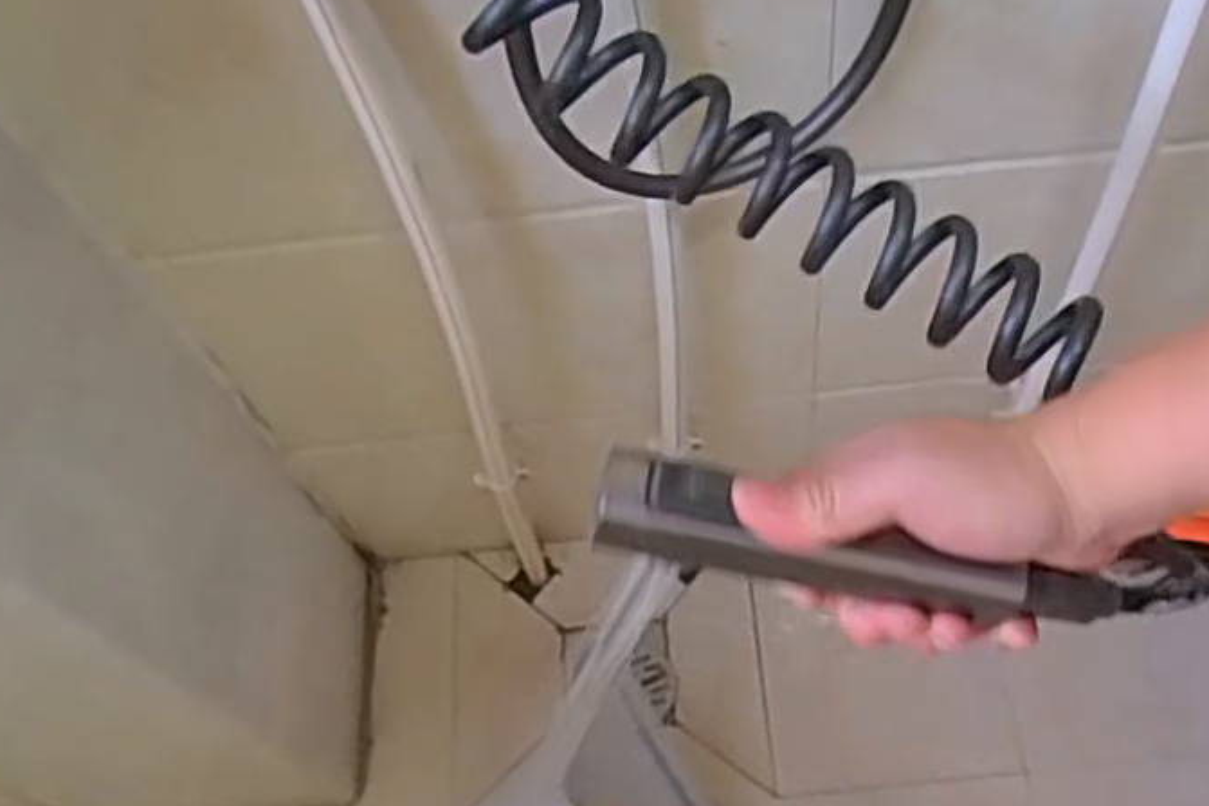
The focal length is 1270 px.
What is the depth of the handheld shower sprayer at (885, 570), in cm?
41.4
